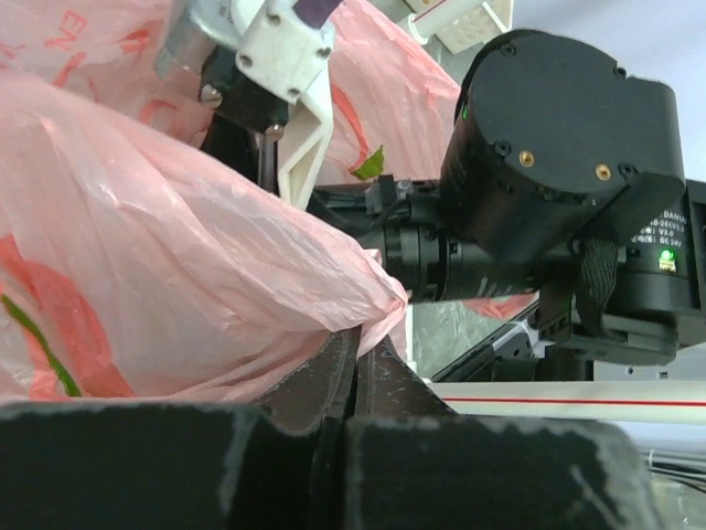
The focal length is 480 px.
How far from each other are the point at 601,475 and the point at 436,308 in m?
0.501

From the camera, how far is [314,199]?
0.627ft

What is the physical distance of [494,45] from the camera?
5.59 inches

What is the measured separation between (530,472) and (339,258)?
99 mm

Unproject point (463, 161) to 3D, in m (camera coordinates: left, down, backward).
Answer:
(-0.036, -0.033, -0.150)

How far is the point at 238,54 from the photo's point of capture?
12.0cm

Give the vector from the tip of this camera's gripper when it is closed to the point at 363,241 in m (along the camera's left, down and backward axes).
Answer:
(0.000, -0.028, -0.037)

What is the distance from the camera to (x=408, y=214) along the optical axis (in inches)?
7.48

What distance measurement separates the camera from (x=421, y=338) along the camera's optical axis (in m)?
0.498

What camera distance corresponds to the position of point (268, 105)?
13.2 cm

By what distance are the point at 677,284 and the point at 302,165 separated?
0.152 meters

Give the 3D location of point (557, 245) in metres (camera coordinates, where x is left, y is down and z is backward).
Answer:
(-0.078, -0.007, -0.176)

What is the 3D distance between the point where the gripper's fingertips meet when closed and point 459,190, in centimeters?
5.7

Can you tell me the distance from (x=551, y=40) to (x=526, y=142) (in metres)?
0.038

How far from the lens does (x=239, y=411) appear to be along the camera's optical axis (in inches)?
1.39

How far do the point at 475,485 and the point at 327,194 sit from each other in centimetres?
17.1

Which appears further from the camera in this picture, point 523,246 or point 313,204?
point 313,204

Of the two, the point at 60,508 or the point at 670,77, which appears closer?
the point at 60,508

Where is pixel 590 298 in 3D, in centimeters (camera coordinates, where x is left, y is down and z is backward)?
(-9.0, 1.3, -17.4)

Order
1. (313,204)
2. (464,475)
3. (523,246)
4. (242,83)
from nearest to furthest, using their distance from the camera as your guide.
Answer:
(464,475) → (242,83) → (523,246) → (313,204)

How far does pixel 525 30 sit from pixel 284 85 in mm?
79

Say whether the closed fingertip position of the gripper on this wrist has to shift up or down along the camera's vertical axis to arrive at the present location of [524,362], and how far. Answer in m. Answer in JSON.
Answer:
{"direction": "down", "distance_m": 0.097}

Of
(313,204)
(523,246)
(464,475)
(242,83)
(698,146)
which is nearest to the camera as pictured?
(464,475)

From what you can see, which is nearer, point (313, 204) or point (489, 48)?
point (489, 48)

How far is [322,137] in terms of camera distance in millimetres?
146

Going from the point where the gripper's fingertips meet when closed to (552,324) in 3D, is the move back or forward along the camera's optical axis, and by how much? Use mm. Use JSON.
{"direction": "forward", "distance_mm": 55}

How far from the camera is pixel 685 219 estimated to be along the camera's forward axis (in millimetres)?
187
